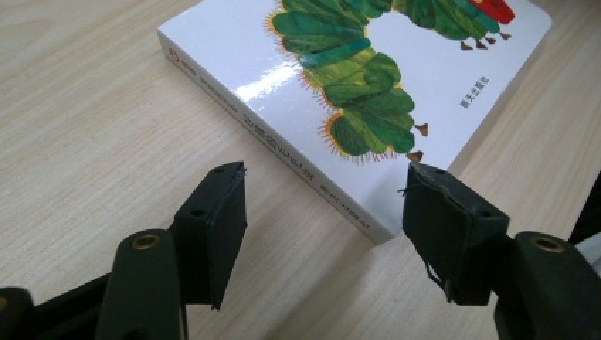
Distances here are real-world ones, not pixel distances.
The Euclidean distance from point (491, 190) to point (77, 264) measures 17.3 cm.
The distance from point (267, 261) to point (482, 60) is 14.3 cm.
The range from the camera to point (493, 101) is 14.5 cm.
